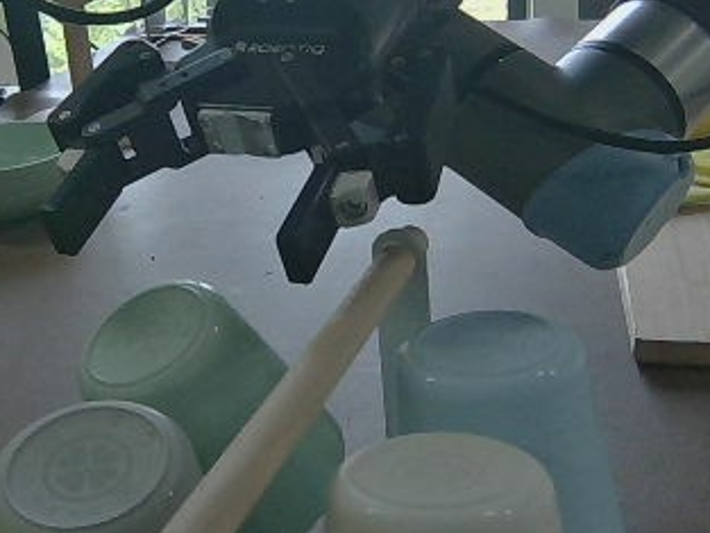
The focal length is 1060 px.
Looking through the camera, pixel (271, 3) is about 37cm away.
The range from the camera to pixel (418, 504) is 24cm.
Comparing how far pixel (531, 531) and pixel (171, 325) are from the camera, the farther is pixel (171, 325).
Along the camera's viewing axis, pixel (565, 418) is 31cm out.
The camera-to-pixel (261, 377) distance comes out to 34cm.
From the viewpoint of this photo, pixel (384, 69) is 37cm away.
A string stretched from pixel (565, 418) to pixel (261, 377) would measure 9cm.
